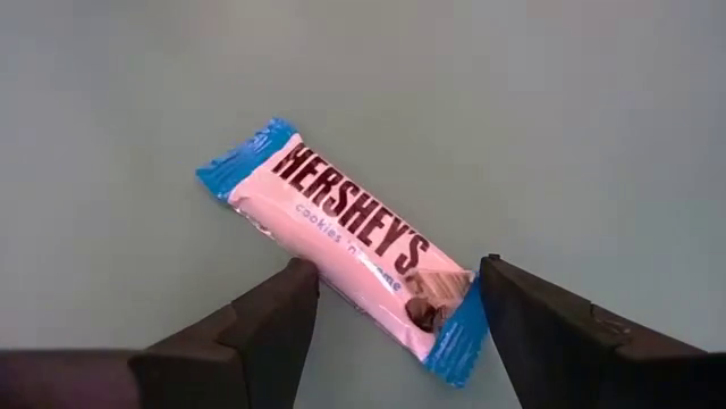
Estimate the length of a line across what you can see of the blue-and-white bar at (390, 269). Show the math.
Actual size ≈ 9.3 cm
Endpoints: (239, 147), (481, 342)
Size in pixels = √((481 − 239)² + (342 − 147)²) = 311 px
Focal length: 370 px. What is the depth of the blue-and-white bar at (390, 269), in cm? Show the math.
Depth = focal length × actual size / size in pixels = 370 × 9.3 / 311 = 11.1 cm
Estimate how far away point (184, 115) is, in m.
0.114
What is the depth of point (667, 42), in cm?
15.8
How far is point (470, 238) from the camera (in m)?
0.119
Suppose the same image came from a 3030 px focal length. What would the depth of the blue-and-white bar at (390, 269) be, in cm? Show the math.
Depth = focal length × actual size / size in pixels = 3030 × 9.3 / 311 = 90.6 cm
